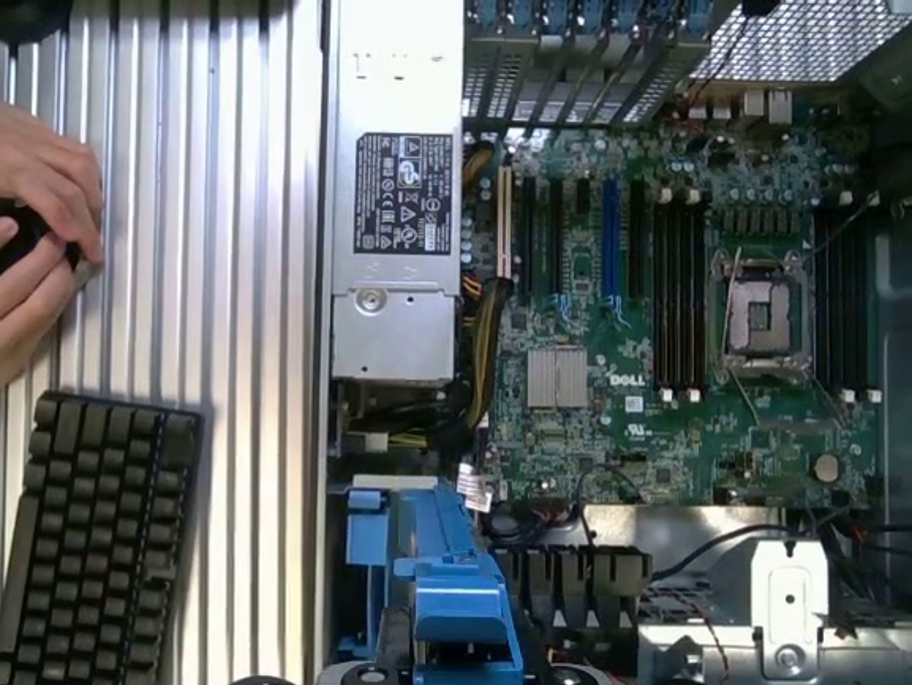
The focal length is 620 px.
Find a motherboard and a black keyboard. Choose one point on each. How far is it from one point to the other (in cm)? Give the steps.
Motherboard: at (688, 336), depth: about 45.7 cm
Black keyboard: at (109, 475), depth: about 44.4 cm
Gap in the image plane: about 43.3 cm
Depth gap = 45.7 - 44.4 = 1.3 cm
Total distance = sqrt(gap in the image plane^2 + depth gap^2) = sqrt(43.3^2 + 1.3^2) = 43.3 cm
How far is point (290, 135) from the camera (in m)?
0.488
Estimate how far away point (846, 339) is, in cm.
45.6
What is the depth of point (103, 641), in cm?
43.9
